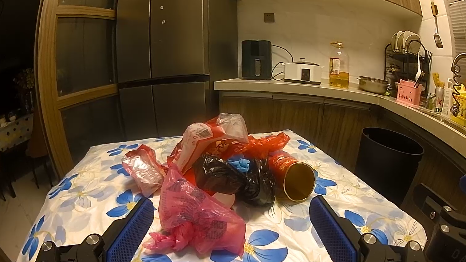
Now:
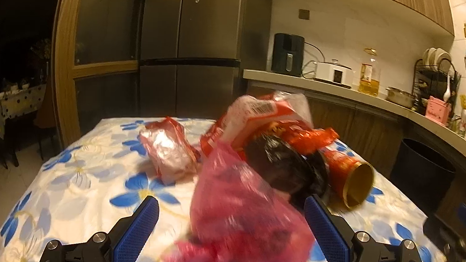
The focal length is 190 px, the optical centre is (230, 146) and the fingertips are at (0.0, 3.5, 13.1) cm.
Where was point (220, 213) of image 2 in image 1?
[172, 211]
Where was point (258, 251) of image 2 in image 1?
[204, 236]
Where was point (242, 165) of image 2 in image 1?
[182, 179]
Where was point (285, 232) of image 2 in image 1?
[222, 222]
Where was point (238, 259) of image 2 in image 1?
[192, 242]
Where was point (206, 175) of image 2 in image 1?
[163, 188]
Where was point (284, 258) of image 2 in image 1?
[225, 241]
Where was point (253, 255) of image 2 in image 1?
[202, 239]
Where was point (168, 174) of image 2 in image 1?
[147, 189]
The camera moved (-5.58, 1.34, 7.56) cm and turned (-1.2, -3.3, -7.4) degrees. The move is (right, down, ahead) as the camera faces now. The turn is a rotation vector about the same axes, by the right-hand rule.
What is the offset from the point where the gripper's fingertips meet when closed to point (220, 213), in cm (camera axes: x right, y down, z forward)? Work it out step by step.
In image 1: (172, 211)
Lens distortion: too large to triangulate
Estimated depth ≈ 13.3 cm
Right of the camera = (x - centre x) × depth / focal length = (220 - 230) × 13.3 / 190 = -0.7 cm
Down from the camera = (y - centre y) × depth / focal length = (213 - 146) × 13.3 / 190 = 4.7 cm
Offset = (right, down, depth) - fingertips = (-0.7, 4.7, 13.3) - (0.0, 3.5, 13.1) = (-0.7, 1.2, 0.2) cm
If I closed now, would that point be between the fingertips? maybe
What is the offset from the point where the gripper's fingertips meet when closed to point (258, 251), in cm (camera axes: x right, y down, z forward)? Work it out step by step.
In image 1: (204, 236)
Lens distortion: too large to triangulate
Estimated depth ≈ 13.8 cm
Right of the camera ≈ 2.2 cm
Down from the camera ≈ 8.5 cm
Offset = (right, down, depth) - fingertips = (2.2, 8.5, 13.8) - (0.0, 3.5, 13.1) = (2.2, 5.0, 0.7) cm
If I closed now, would that point be between the fingertips? no
